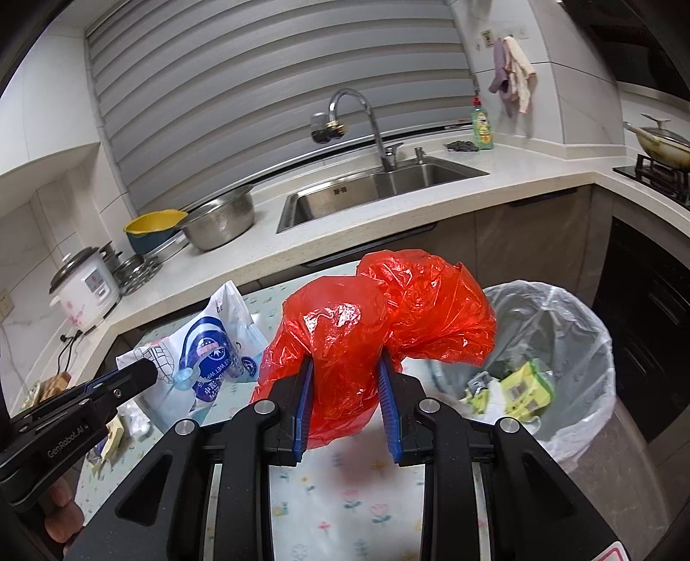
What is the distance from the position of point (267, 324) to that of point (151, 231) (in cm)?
68.8

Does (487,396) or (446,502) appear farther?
(487,396)

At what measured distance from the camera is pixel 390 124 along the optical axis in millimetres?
940

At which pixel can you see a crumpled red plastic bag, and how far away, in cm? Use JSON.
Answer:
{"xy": [380, 311], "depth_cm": 11.8}

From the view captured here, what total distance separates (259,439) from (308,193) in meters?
0.956

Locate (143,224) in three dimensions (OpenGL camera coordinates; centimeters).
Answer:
(-84.8, 27.6, -85.6)

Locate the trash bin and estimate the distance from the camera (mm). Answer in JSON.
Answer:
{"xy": [574, 328], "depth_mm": 278}

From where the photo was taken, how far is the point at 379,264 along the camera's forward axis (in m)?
0.143

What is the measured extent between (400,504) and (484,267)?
601 millimetres

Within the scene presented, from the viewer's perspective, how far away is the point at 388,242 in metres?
0.541

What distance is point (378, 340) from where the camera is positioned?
115 millimetres

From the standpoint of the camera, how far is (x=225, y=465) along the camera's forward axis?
0.168ft

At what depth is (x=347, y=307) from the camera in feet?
0.372

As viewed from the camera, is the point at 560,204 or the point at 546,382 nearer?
the point at 546,382

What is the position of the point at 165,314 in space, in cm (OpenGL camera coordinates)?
(-44.9, -6.0, -55.1)

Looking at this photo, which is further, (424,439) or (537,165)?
(537,165)

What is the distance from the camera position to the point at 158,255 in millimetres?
796

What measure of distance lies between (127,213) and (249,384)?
1148mm

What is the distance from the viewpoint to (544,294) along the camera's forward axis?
309 millimetres
